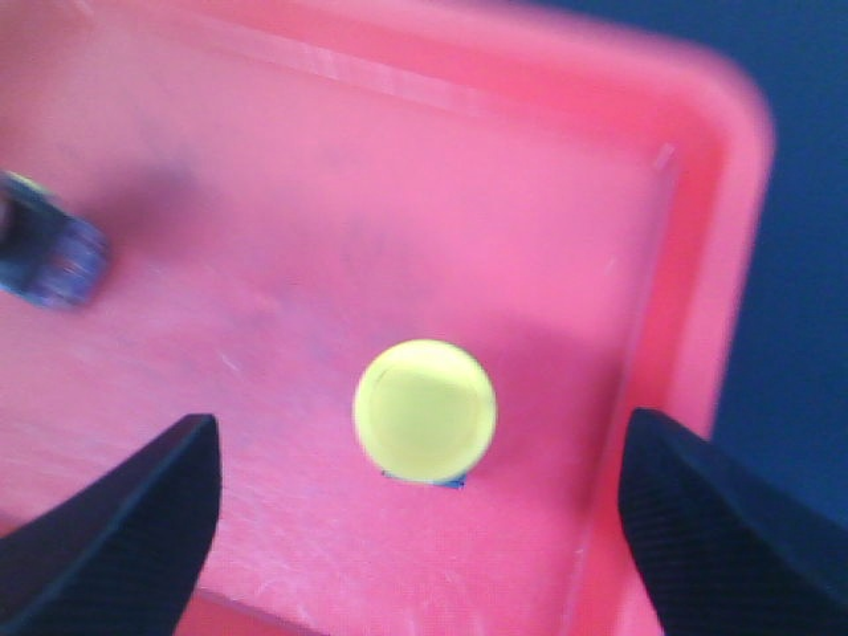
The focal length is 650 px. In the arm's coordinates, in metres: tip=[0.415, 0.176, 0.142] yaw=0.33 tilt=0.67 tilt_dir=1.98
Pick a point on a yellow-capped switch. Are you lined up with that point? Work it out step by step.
Yellow-capped switch: at (424, 410)
Where the gripper would land if it went straight down: (432, 473)
Gap right in the image: about -0.002 m
Gap up in the image: about 0.018 m
Image right, in the arm's axes = (cos(yaw), sin(yaw)) = (cos(0.33), sin(0.33)) = (0.946, 0.324)
Image up, in the arm's axes = (-sin(yaw), cos(yaw)) = (-0.324, 0.946)
Move = gap right * image right + gap up * image up = -0.002 * (0.946, 0.324) + 0.018 * (-0.324, 0.946) = (-0.008, 0.016) m
Target = tip + move = (0.415, 0.176) + (-0.008, 0.016) = (0.407, 0.192) m
Distance to move = sqrt((-0.008)^2 + 0.016^2) = 0.018 m
Lined up (within 0.02 m)? 0.018 < 0.02, so yes
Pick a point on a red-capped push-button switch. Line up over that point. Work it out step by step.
Red-capped push-button switch: at (45, 251)
Where the gripper would land if it went straight down: (432, 473)
Gap right in the image: about -0.139 m
Gap up in the image: about 0.077 m
Image right, in the arm's axes = (cos(yaw), sin(yaw)) = (cos(0.33), sin(0.33)) = (0.946, 0.324)
Image up, in the arm's axes = (-sin(yaw), cos(yaw)) = (-0.324, 0.946)
Move = gap right * image right + gap up * image up = -0.139 * (0.946, 0.324) + 0.077 * (-0.324, 0.946) = (-0.156, 0.028) m
Target = tip + move = (0.415, 0.176) + (-0.156, 0.028) = (0.259, 0.204) m
Distance to move = sqrt((-0.156)^2 + 0.028^2) = 0.158 m
Already lined up (within 0.02 m)? 0.158 >= 0.02, so no
